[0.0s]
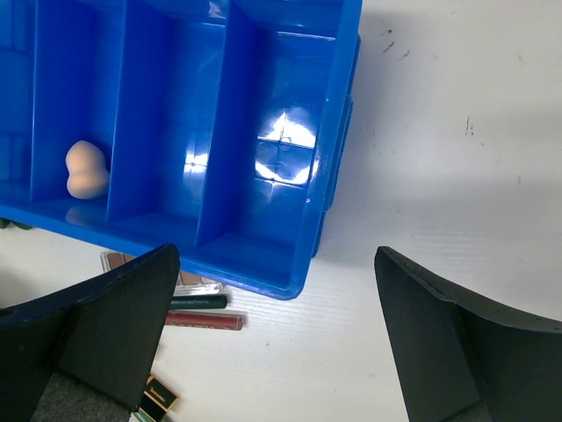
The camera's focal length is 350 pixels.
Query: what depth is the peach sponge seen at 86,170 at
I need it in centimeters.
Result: Looks like 31.2 centimetres.
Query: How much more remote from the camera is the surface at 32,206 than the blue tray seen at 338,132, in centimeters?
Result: Roughly 8.3 centimetres farther from the camera.
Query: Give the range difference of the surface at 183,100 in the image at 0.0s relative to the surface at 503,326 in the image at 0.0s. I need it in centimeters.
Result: 24.6 centimetres farther.
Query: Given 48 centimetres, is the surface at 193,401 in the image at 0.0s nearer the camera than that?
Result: yes
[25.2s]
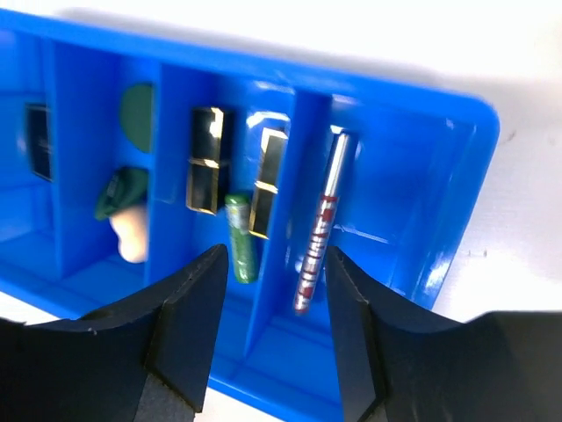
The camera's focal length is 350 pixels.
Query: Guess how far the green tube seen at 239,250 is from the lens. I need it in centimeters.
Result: 25.8 centimetres, roughly.
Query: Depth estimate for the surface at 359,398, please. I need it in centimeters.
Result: 7.9 centimetres from the camera.
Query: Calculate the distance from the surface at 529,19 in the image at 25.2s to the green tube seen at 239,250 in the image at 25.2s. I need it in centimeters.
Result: Straight line: 22.5 centimetres.
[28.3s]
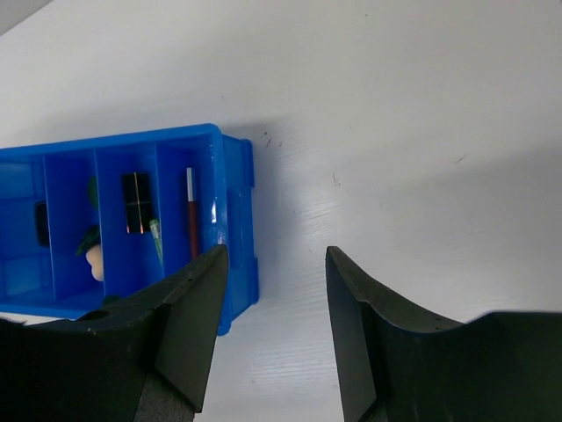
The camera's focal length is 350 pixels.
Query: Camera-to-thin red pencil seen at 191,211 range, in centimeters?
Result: 40.4 centimetres from the camera.
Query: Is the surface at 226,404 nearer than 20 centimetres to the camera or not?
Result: no
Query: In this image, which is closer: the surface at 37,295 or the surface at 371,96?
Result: The surface at 371,96 is the nearer one.
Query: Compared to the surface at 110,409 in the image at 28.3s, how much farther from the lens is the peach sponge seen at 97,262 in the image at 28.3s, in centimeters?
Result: My estimate is 36.4 centimetres.
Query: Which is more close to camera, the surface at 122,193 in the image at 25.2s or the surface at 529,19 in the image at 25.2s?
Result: The surface at 529,19 in the image at 25.2s, it seems.
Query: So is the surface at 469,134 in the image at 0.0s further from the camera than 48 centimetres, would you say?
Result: no
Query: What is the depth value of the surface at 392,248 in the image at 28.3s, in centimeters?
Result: Approximately 34.9 centimetres.
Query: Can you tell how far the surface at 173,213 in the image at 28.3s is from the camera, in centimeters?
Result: 38.5 centimetres or so.
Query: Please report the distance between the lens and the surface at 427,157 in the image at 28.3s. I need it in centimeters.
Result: About 33.3 centimetres.
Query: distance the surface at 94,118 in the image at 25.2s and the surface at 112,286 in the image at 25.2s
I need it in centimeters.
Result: 13.2 centimetres or so.
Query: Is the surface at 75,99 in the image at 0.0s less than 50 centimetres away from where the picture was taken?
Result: yes
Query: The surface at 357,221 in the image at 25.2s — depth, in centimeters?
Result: 24.3 centimetres, roughly.
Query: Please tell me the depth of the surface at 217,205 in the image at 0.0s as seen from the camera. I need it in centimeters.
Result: Roughly 28.3 centimetres from the viewpoint.
